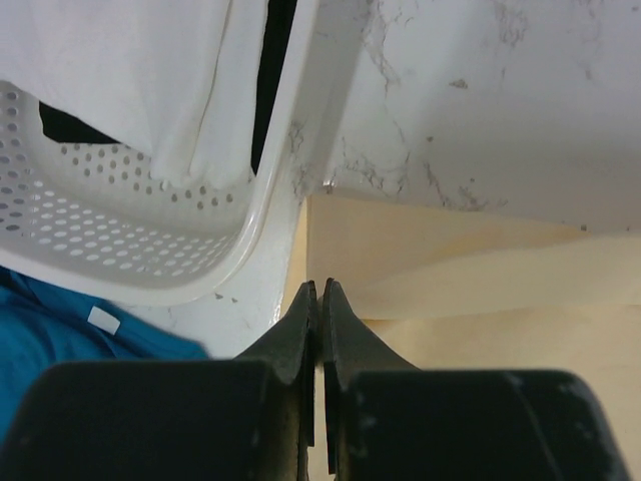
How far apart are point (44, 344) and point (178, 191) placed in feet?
0.557

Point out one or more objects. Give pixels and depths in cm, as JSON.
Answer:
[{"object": "white t-shirt", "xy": [131, 70], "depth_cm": 22.7}]

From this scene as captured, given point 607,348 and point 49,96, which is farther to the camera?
point 607,348

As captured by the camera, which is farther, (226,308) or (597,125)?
(226,308)

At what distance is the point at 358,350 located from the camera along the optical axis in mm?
84

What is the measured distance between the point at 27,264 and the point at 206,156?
0.128 m

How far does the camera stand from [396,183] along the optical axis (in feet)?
0.890

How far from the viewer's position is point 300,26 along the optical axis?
0.177 m

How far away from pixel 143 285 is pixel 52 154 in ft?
0.527

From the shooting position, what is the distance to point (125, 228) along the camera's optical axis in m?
0.286

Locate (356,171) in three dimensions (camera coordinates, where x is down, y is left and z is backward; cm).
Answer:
(-4.9, -2.1, -27.4)

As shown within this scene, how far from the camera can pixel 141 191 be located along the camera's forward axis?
29.8 cm

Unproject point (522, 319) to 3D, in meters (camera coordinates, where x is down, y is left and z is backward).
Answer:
(0.055, -0.139, -0.277)

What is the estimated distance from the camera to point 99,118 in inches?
9.59

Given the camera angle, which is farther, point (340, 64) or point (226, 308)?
point (226, 308)

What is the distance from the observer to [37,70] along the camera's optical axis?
0.794 ft

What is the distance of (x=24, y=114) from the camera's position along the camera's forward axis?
28.7 cm
